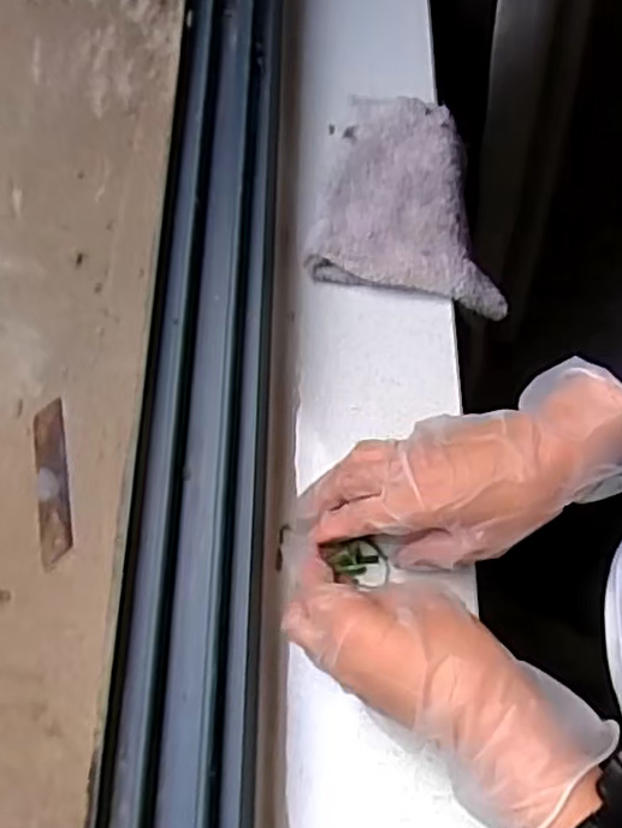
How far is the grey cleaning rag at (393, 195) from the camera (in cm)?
54.0
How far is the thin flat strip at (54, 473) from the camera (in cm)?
47.5
